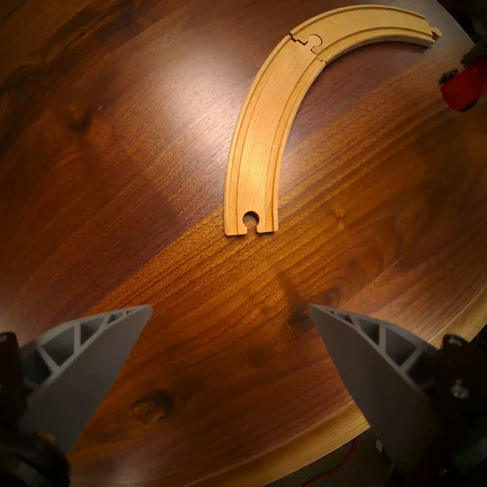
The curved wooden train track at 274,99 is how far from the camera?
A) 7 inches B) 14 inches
A
